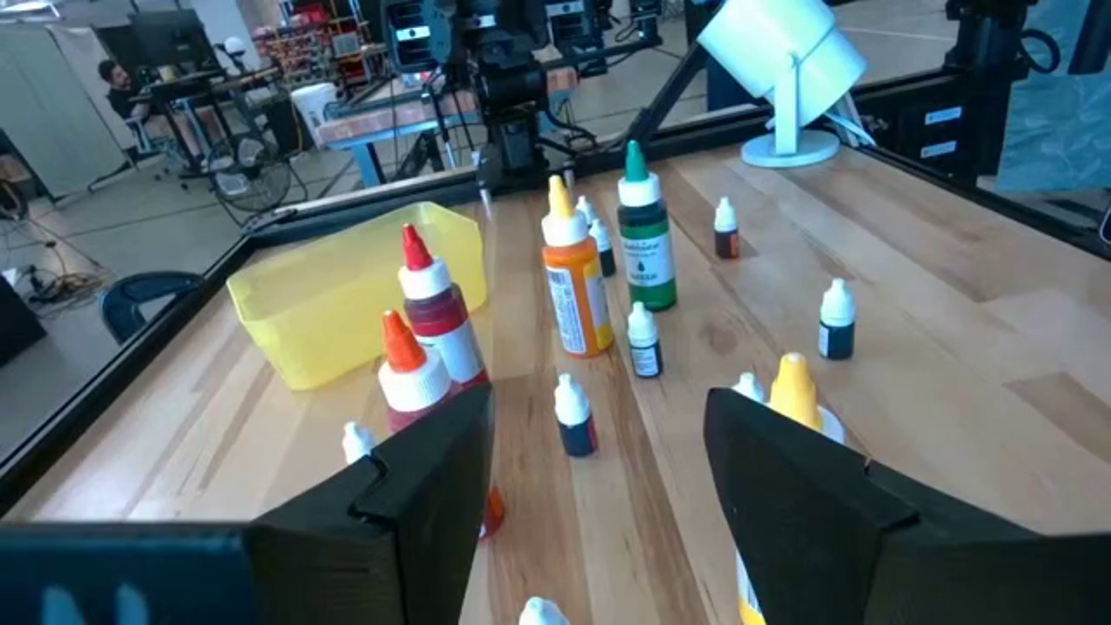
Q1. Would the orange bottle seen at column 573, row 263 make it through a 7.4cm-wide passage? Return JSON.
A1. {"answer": true}

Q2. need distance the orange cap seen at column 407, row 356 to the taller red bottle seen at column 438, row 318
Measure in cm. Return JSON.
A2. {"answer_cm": 7.8}

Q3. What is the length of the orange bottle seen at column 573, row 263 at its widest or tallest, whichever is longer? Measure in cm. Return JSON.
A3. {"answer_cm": 12.0}

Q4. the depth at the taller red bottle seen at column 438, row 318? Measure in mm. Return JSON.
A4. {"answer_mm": 308}

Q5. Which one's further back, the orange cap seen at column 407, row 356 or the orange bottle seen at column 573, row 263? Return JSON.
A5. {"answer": "orange bottle"}

